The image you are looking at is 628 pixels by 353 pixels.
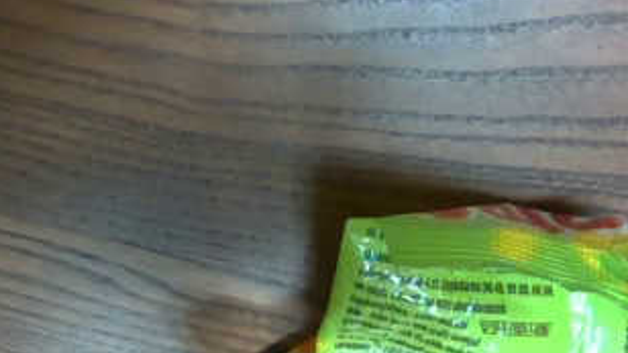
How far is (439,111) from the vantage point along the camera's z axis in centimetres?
20.2

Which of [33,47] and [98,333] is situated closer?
[33,47]

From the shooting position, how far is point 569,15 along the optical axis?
7.74 inches

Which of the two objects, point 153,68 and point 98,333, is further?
point 98,333

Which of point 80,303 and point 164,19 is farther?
point 80,303

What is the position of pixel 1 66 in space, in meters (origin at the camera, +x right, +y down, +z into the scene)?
(-0.092, -0.033, 0.186)

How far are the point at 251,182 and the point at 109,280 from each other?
0.06 meters

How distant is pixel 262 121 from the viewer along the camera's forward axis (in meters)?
0.20

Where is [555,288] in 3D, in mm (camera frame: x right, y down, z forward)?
(58, 28, 169)

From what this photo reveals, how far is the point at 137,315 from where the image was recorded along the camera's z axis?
0.22 metres

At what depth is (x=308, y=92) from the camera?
197 mm

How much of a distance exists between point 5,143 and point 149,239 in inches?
2.12

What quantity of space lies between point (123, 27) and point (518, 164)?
4.83 inches

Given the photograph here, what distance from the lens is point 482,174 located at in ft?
0.69

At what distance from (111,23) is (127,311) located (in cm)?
9.4

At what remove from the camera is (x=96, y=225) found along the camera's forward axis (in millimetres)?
205

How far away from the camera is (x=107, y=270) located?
21.0 cm

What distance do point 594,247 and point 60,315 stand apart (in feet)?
0.54

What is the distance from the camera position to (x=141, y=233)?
0.678 ft

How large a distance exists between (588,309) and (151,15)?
137 millimetres

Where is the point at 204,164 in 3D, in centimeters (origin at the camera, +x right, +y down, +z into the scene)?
(-3.4, -0.4, 20.1)
